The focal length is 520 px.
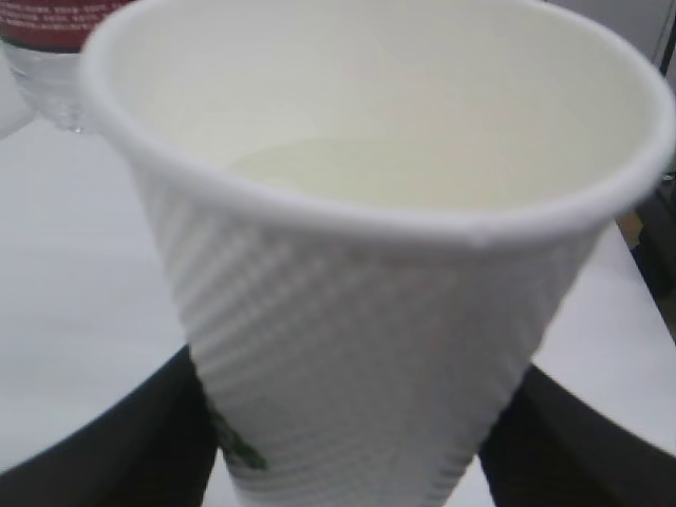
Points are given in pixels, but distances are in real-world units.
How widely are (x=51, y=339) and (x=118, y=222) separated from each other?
0.400 feet

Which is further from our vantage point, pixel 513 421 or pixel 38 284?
pixel 38 284

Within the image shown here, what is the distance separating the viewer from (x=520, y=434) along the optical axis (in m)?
0.091

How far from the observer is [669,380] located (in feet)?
0.934

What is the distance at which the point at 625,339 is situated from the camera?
1.015ft

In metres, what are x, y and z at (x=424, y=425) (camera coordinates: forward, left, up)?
(0.075, -0.012, -0.027)

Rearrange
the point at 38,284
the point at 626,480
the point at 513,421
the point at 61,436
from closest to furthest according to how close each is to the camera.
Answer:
the point at 626,480, the point at 513,421, the point at 61,436, the point at 38,284

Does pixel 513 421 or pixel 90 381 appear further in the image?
pixel 90 381

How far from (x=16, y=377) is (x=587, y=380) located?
0.309m

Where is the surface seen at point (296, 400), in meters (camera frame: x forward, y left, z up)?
(0.072, 0.006, -0.023)

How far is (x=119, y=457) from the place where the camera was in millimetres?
72

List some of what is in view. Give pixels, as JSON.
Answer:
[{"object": "cup", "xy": [369, 317]}]

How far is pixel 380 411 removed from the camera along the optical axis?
0.232 ft

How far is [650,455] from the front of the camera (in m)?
0.072

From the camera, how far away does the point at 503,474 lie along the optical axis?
0.326 ft

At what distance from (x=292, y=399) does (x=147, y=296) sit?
288 millimetres

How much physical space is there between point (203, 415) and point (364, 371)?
5.2 cm

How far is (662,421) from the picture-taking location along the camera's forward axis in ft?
0.861
